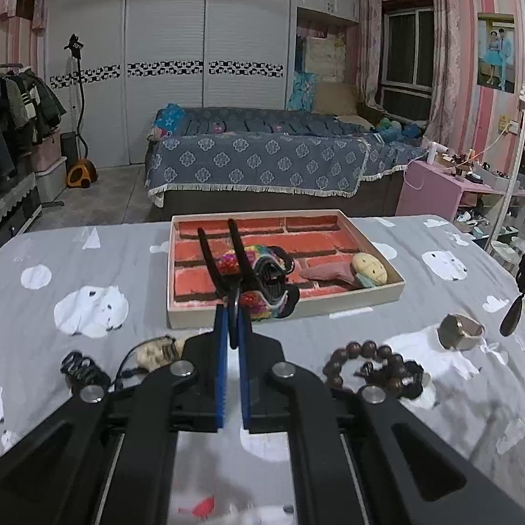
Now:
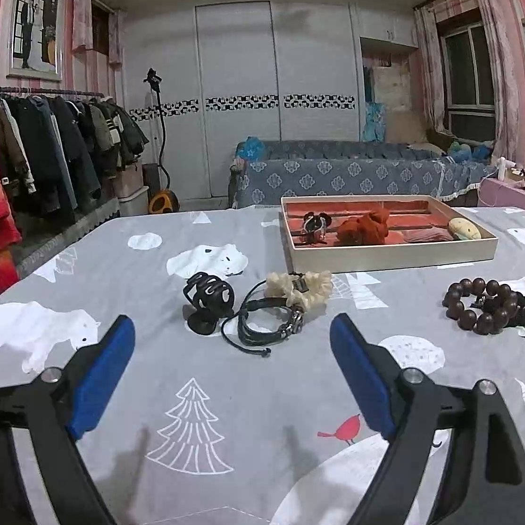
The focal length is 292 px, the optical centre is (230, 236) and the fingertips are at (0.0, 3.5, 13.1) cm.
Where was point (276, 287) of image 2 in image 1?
[142, 364]
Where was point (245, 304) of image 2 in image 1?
[121, 374]
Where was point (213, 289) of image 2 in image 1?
[83, 376]
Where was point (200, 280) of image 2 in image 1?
[72, 364]
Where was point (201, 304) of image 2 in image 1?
[73, 388]
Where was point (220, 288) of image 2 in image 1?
[89, 376]
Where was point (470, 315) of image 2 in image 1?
[347, 392]
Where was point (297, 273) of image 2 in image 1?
[171, 336]
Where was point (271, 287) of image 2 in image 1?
[139, 363]
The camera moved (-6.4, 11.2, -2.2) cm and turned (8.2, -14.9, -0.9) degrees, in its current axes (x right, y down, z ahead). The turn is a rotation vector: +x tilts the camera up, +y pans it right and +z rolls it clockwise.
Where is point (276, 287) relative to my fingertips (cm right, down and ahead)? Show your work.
Same point in image 1: (142, 364)
Lens distortion: too large to triangulate
Depth ~ 27.0 cm
Right of the camera = (x - centre x) * depth / focal length = (276 - 230) * 27.0 / 292 = 4.3 cm
Down from the camera = (y - centre y) * depth / focal length = (287 - 236) * 27.0 / 292 = 4.7 cm
Offset = (right, down, depth) - fingertips = (4.3, 4.7, 27.0) - (0.0, 3.5, 13.1) = (4.3, 1.2, 13.9) cm
Between the fingers? no
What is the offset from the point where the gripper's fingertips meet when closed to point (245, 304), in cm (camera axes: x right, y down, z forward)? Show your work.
Same point in image 1: (121, 374)
Lens distortion: too large to triangulate
Depth ~ 28.8 cm
Right of the camera ~ 1.6 cm
Down from the camera ~ 6.9 cm
Offset = (right, down, depth) - fingertips = (1.6, 6.9, 28.8) - (0.0, 3.5, 13.1) = (1.6, 3.4, 15.7) cm
Between the fingers? no
